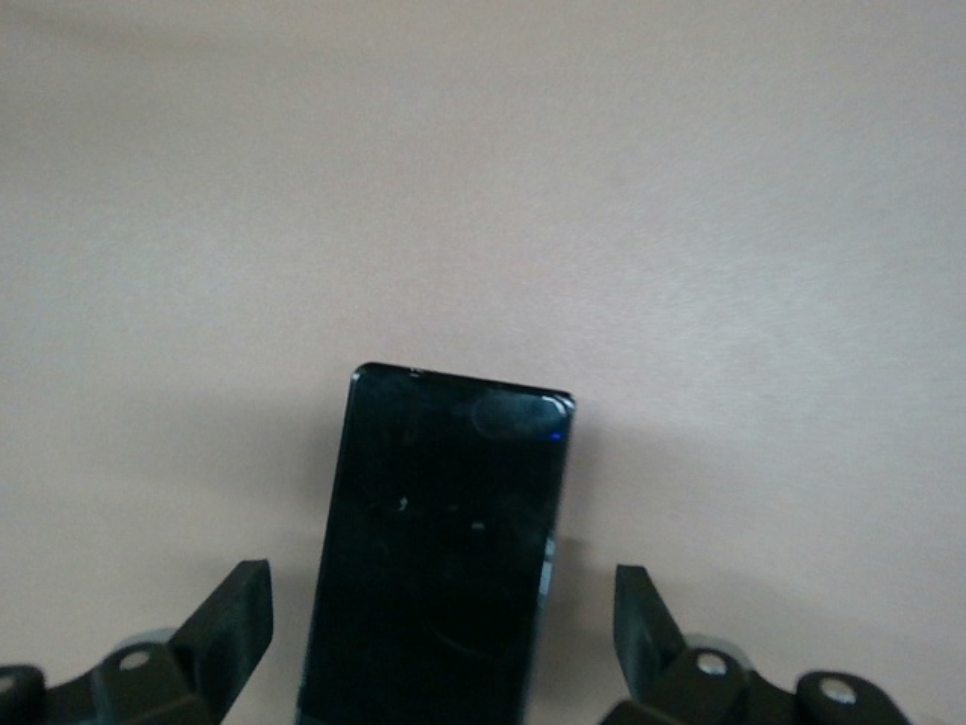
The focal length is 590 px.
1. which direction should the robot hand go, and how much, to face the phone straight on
Left 0.3 cm, then up 0.7 cm
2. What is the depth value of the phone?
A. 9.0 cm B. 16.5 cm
B. 16.5 cm
